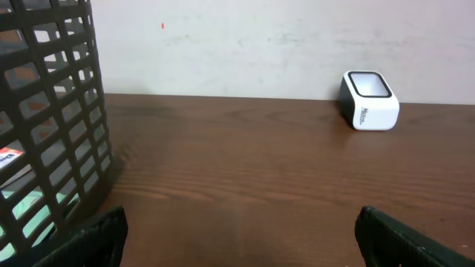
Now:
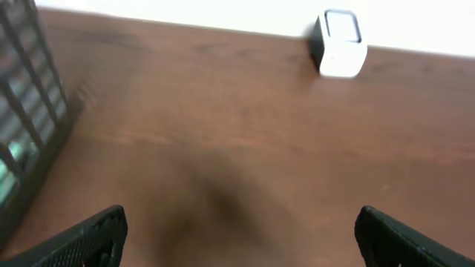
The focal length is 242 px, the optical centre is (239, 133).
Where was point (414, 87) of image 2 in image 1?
[462, 137]
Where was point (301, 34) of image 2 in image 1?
[329, 97]
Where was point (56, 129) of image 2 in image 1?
[98, 182]
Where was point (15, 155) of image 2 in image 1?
[59, 201]
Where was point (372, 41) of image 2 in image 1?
[404, 100]
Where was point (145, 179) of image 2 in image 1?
[178, 235]
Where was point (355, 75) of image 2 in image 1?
[390, 128]
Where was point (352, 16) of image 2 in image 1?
[378, 75]
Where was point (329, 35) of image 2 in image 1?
[357, 94]
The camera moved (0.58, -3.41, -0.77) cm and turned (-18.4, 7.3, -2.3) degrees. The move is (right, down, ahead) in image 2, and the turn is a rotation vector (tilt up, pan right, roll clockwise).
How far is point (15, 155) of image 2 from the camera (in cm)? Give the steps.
Match in image 1: (59, 201)
Lens distortion: small
With the camera's turn undone = (59, 201) rotated by (18.4, -7.3, 2.3) degrees = (12, 116)
Disparity in y = 116 - 155 = -39 px
Pixels from centre = 116 - 133 = -17 px
Depth = (focal length × move down - pixels from centre × move ahead) / disparity = (242 × (-3.41) - (-17) × (-0.77)) / (-39) = (-825.22 - 13.09) / (-39) = -838.31 / (-39) = 21.5 cm
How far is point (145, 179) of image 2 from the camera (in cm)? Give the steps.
Match in image 1: (178, 235)
Lens distortion: small
With the camera's turn undone = (178, 235) rotated by (18.4, -7.3, 2.3) degrees = (147, 151)
Disparity in y = 151 - 179 = -28 px
Pixels from centre = 151 - 133 = 18 px
Depth = (focal length × move down - pixels from centre × move ahead) / disparity = (242 × (-3.41) - 18 × (-0.77)) / (-28) = (-825.22 - (-13.86)) / (-28) = -811.36 / (-28) = 29.0 cm
